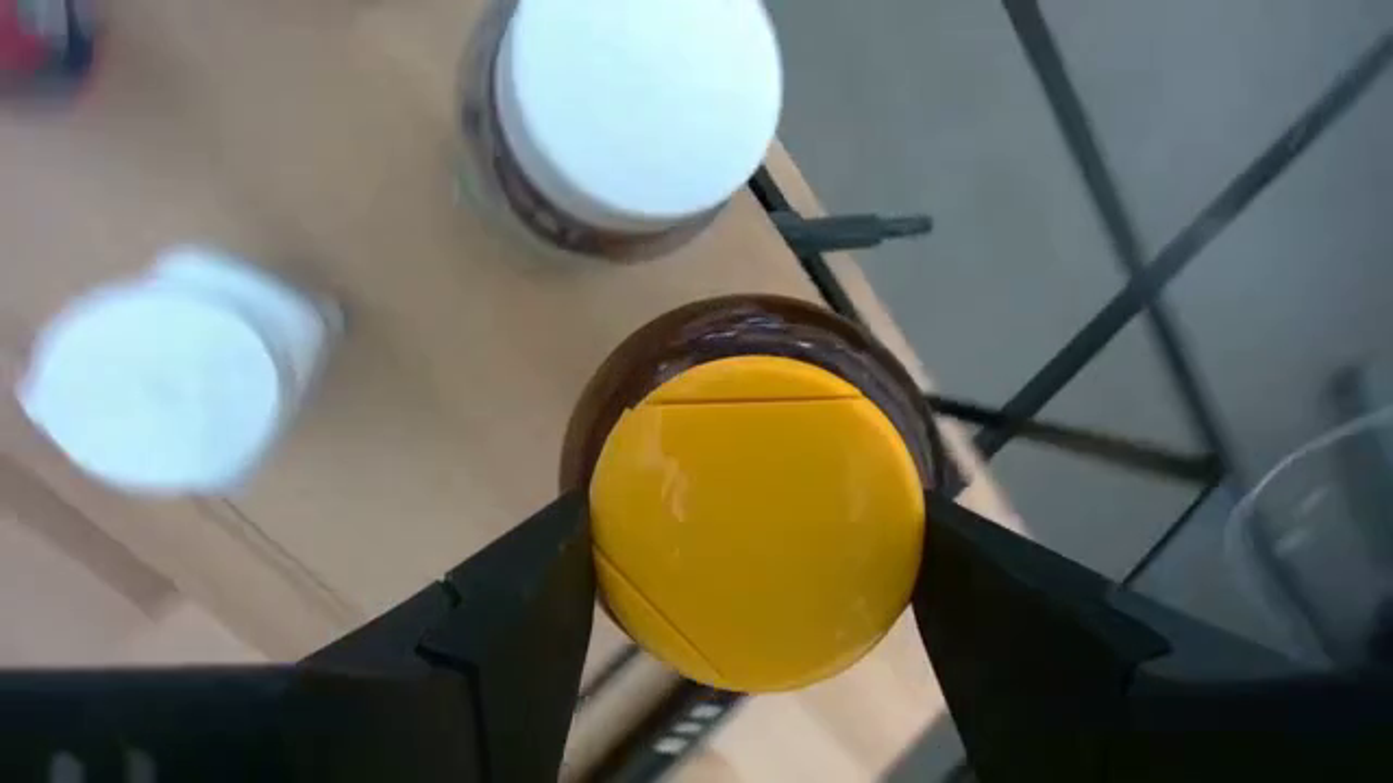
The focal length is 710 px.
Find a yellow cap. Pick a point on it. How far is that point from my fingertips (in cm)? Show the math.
Where the fingertips would meet: at (758, 516), depth ~ 10.9 cm
Yellow cap: at (756, 490), depth ~ 9.4 cm
Ahead = object depth - fingertip depth = 9.4 - 10.9 = -1.5 cm
Right of the fingertips ~ -0.2 cm
Down from the fingertips ~ -0.6 cm
Straight-line distance = sqrt(ahead**2 + right**2 + down**2) = sqrt((-1.5)**2 + (-0.2)**2 + (-0.6)**2) = 1.6 cm
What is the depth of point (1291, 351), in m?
1.812
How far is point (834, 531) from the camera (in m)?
0.094
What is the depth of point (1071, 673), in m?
0.066
